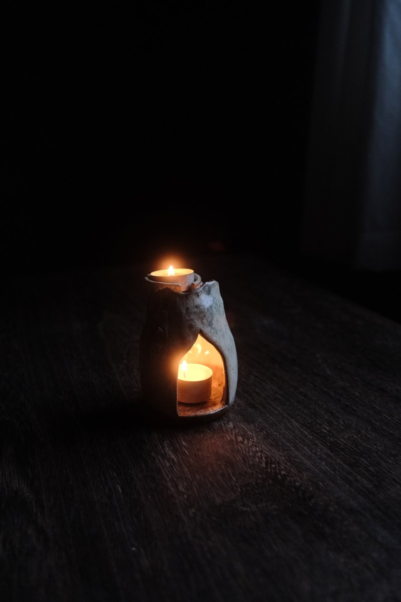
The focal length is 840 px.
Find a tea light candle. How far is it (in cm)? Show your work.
Position in the image: (174, 277)
Opposite edges: (150, 274), (193, 279)
Apparent size = sqrt((193 - 150)**2 + (279 - 274)**2) = 43 px
Physical size ~ 3.9 cm
Depth = focal length * physical size / apparent size = 840 * 3.9 / 43 = 76.2 cm
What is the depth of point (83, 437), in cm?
75.5
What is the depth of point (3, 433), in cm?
76.1
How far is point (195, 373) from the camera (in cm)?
78.5
